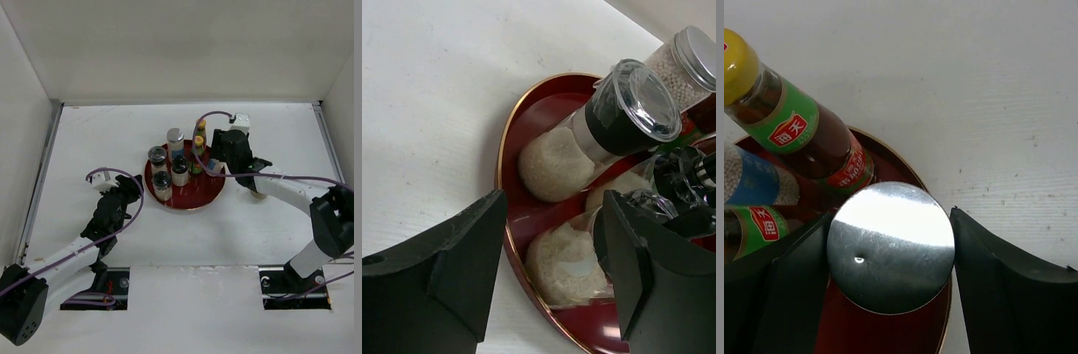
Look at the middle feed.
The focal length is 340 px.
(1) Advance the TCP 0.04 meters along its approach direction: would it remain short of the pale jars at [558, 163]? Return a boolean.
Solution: true
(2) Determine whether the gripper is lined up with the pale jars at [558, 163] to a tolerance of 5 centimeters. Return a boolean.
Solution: false
